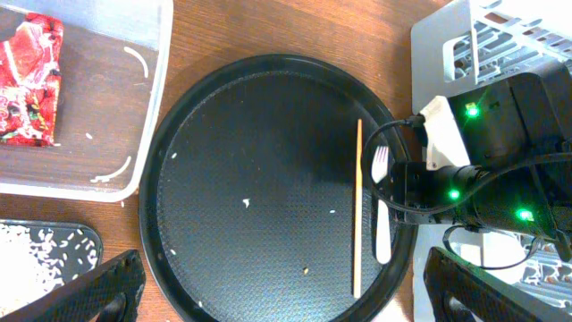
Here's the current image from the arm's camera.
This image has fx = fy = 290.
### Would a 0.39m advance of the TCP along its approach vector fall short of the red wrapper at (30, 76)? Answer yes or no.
no

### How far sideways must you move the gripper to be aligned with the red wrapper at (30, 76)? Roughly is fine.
Maybe 0.24m to the left.

